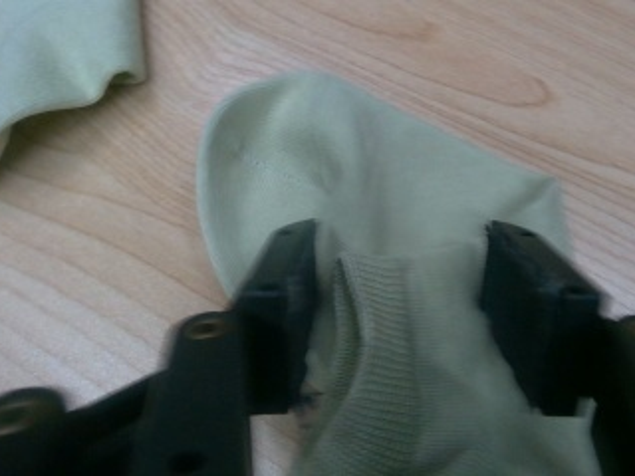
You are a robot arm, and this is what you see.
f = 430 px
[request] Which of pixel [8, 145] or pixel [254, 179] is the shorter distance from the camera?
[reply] Pixel [254, 179]
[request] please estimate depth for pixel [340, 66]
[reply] 134 millimeters
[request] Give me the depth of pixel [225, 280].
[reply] 106 millimeters
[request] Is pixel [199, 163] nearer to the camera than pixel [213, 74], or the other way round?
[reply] Pixel [199, 163]
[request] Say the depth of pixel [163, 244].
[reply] 119 millimeters
